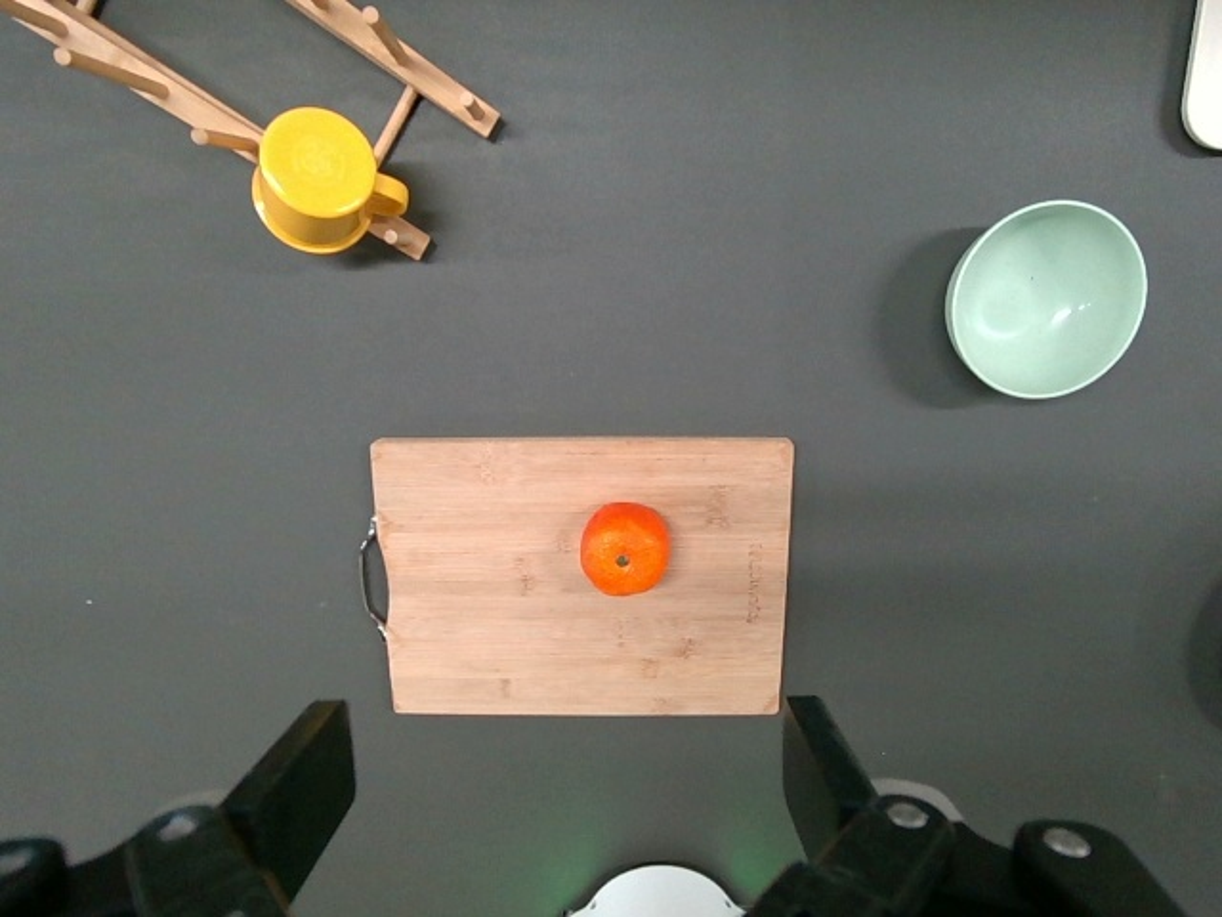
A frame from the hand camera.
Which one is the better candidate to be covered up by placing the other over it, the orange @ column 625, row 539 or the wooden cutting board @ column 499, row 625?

The orange

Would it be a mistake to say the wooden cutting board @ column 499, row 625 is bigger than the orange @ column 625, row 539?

No

